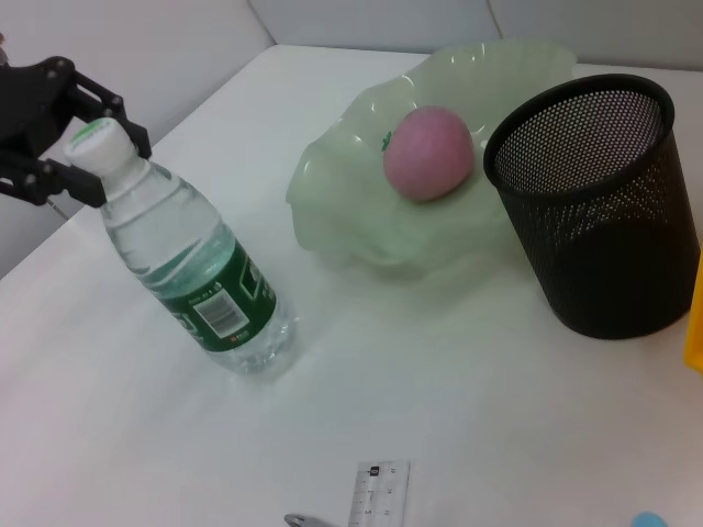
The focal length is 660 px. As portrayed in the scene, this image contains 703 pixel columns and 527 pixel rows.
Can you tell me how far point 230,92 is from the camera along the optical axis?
2.761ft

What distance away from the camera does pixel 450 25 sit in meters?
0.603

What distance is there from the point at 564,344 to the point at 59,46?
0.690 metres

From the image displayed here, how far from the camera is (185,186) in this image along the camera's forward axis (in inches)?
15.94

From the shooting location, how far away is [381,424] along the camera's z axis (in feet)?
1.219

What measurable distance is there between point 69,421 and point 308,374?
0.702 feet

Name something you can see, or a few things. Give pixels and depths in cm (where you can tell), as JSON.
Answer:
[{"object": "clear bottle", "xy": [197, 276]}, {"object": "pink peach", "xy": [430, 154], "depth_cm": 44.9}, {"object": "pale green fruit plate", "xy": [352, 224], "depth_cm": 48.7}]

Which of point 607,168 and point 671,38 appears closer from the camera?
point 607,168

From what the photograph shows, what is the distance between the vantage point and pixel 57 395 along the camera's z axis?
548 mm

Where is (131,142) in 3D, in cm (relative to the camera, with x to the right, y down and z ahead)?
(-12.8, -6.9, 37.7)

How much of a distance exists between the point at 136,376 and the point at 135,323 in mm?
68

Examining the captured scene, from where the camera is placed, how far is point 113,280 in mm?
640

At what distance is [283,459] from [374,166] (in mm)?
238

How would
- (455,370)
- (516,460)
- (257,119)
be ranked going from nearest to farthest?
(516,460) → (455,370) → (257,119)

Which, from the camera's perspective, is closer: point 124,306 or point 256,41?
point 124,306

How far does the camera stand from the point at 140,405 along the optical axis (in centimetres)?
48.7

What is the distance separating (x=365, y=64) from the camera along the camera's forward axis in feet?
2.329

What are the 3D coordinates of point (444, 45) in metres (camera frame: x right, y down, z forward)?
(0.081, -0.208, 0.632)
